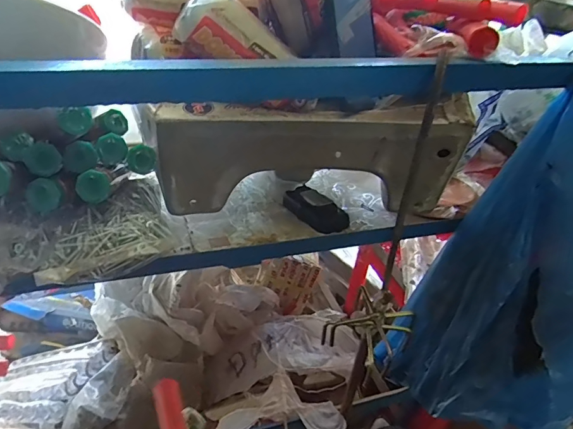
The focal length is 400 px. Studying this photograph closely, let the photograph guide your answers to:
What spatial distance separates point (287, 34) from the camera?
430 mm

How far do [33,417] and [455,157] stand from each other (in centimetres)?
105.9

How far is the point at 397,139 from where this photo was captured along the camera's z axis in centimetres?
43.9

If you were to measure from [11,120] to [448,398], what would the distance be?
24.35 inches

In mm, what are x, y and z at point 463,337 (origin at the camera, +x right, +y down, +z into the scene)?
(229, 160, 537)

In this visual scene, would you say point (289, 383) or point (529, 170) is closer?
point (529, 170)

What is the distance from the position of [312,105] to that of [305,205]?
0.532 ft

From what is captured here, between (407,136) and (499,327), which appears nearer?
(407,136)

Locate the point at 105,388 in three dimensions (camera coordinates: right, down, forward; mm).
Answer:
(-377, 363, 805)

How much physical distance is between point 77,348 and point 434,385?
2.815 ft

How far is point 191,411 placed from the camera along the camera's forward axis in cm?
71.0

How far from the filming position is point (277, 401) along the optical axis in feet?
2.497

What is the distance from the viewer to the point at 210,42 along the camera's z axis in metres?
0.374

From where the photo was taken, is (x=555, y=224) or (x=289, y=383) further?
(x=289, y=383)

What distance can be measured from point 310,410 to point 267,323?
10.75 inches

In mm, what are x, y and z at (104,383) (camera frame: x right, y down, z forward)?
(-382, 355, 811)

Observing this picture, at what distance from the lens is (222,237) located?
0.505 meters

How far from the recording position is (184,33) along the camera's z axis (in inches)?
14.65

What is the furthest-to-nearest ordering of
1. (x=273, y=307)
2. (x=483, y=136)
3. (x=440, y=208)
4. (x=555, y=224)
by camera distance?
(x=273, y=307), (x=483, y=136), (x=440, y=208), (x=555, y=224)

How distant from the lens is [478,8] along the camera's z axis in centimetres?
43.0

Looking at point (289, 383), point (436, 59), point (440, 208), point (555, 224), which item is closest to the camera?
point (436, 59)

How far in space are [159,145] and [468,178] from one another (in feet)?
1.550

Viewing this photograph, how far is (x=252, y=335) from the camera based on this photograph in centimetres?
97.3
